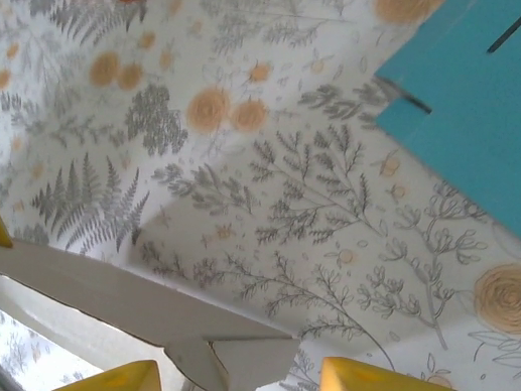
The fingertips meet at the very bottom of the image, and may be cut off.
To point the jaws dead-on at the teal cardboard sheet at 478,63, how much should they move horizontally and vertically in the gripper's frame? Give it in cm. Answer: right by 14.7, then up by 6.2
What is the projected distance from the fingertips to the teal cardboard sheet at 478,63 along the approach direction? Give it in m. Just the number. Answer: 0.184
